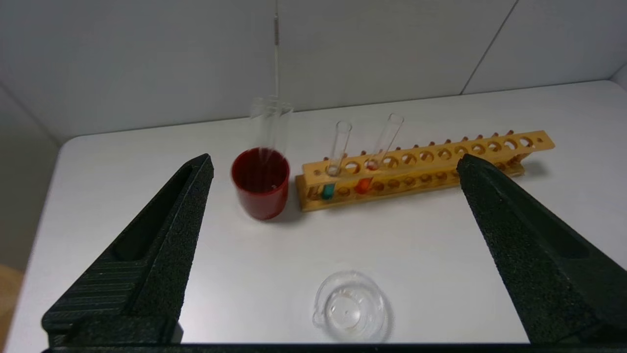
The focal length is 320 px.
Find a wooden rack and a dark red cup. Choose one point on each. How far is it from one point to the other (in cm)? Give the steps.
Wooden rack: pixel (431, 163), depth: about 47.9 cm
Dark red cup: pixel (259, 182), depth: about 50.6 cm
Offset in the image plane: about 26.7 cm
Depth offset = 50.6 - 47.9 = 2.7 cm
Distance = sqrt(offset in the image plane^2 + depth offset^2) = sqrt(26.7^2 + 2.7^2) = 26.8 cm
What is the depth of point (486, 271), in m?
0.478
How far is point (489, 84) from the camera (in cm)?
68.8
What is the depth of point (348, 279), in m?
0.458
